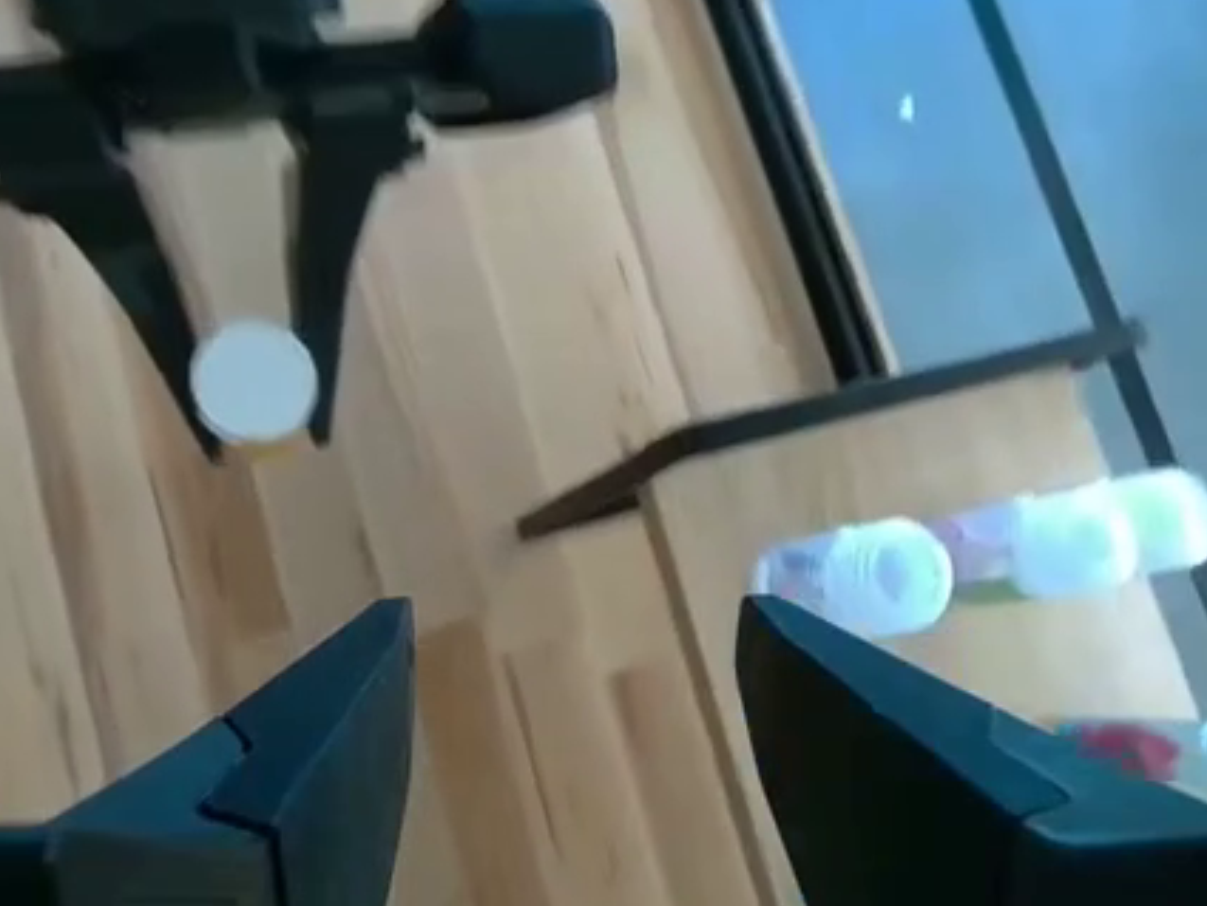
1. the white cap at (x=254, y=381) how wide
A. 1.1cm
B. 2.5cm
B
